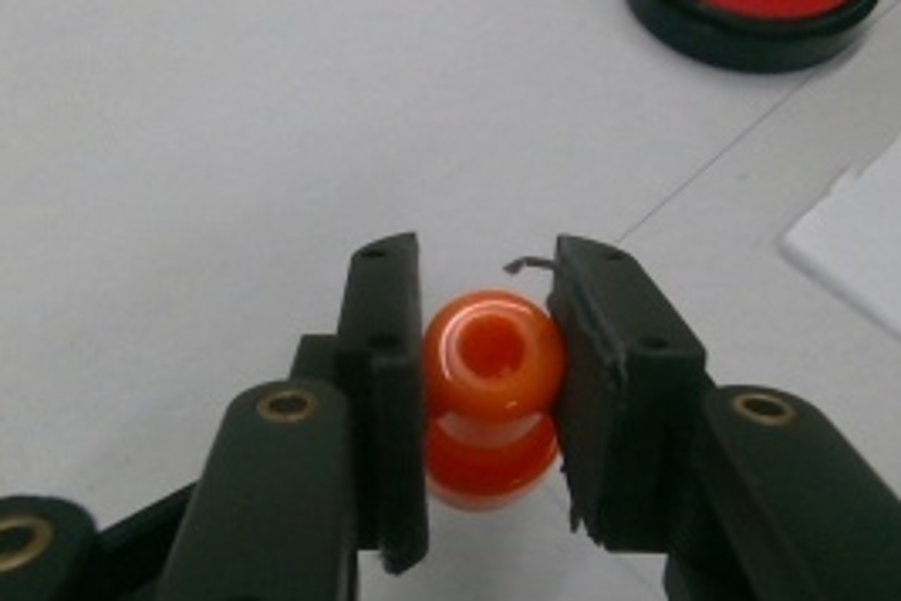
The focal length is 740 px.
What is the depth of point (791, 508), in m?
0.063
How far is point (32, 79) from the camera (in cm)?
19.2
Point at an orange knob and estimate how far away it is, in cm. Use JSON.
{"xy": [490, 356], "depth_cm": 10.6}
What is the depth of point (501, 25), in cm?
20.3
